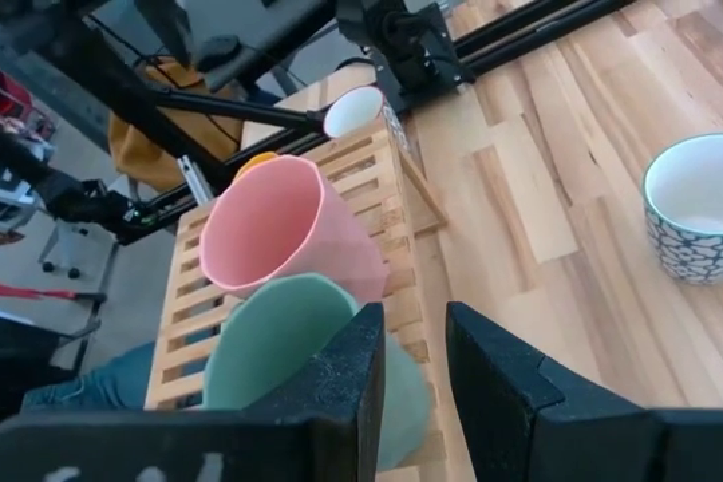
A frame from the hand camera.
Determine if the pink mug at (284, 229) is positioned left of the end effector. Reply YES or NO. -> YES.
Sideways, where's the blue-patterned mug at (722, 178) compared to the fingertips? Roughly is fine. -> Right 25 cm.
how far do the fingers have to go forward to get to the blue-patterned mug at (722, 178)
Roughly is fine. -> Approximately 22 cm.
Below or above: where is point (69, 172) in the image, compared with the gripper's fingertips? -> Above.
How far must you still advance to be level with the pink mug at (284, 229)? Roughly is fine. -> Approximately 18 cm.
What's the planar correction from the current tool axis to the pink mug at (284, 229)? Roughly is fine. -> Left 7 cm, down 4 cm.
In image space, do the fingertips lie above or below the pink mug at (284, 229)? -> Below.
